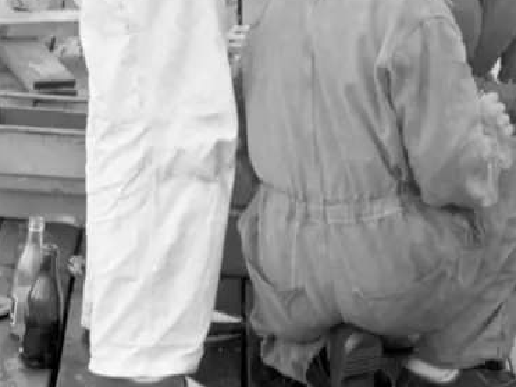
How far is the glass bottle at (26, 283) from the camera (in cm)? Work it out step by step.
Edges: (40, 217), (12, 332)
Real size ≈ 25.5 cm
Size in pixels = √((40 - 12)² + (332 - 217)²) = 118 px
Focal length ≈ 2130 px
Distance from the camera = focal length · real size / size in pixels = 2130 · 25.5 / 118 = 460.3 cm
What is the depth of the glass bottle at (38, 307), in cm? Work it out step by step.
Edges: (52, 245), (36, 370)
Real size ≈ 25.6 cm
Size in pixels = √((52 - 36)² + (370 - 245)²) = 126 px
Distance from the camera = focal length · real size / size in pixels = 2130 · 25.6 / 126 = 432.8 cm
